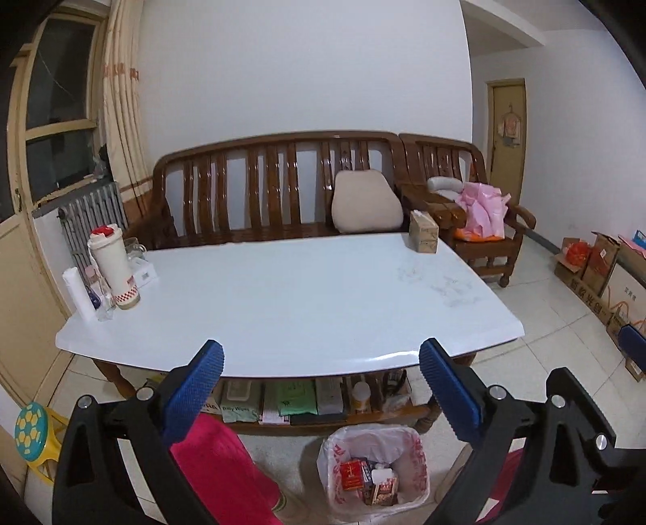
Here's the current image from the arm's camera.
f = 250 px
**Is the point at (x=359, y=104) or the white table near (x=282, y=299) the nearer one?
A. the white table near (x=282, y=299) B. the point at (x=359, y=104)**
A. the white table near (x=282, y=299)

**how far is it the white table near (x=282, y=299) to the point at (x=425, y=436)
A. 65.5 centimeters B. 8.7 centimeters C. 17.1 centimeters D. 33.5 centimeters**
A. 65.5 centimeters

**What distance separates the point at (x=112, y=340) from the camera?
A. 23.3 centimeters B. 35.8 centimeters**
B. 35.8 centimeters

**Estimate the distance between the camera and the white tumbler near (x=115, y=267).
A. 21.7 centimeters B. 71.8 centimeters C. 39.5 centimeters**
C. 39.5 centimeters

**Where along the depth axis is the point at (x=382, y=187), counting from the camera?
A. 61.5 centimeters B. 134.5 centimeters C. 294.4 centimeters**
B. 134.5 centimeters

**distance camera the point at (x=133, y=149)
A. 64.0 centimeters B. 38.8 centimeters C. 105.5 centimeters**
C. 105.5 centimeters

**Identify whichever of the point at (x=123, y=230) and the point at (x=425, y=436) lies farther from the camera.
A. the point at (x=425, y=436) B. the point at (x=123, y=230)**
B. the point at (x=123, y=230)

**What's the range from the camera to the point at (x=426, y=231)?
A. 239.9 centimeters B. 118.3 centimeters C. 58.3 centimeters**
C. 58.3 centimeters

